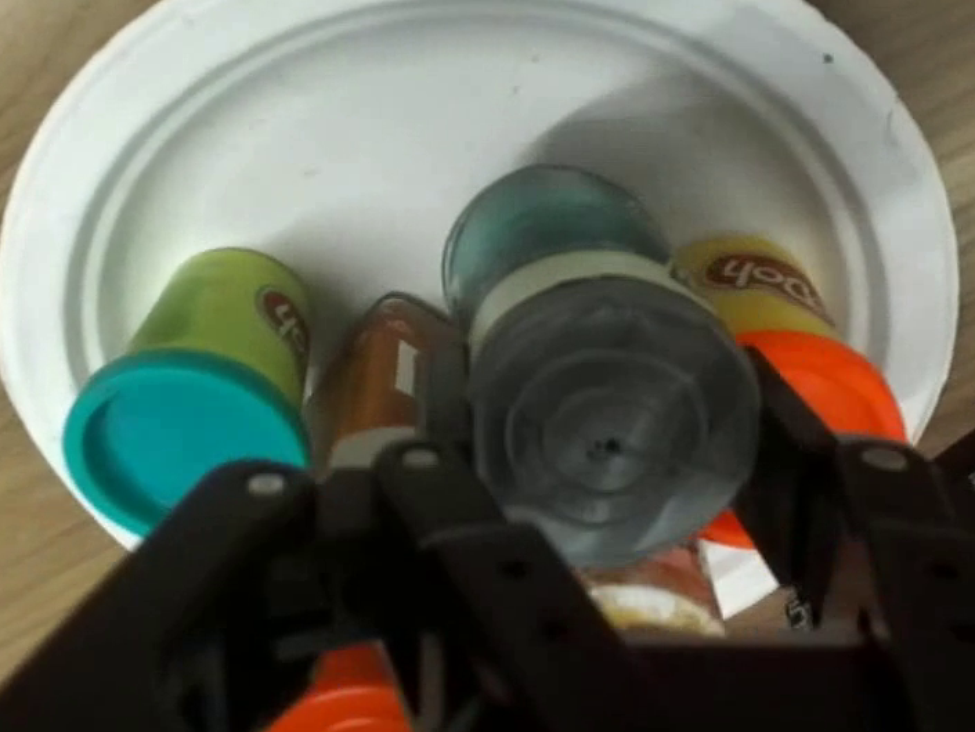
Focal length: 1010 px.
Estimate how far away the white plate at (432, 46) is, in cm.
20.9
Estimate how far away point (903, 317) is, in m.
0.23
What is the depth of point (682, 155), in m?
0.22
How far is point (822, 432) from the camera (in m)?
0.14
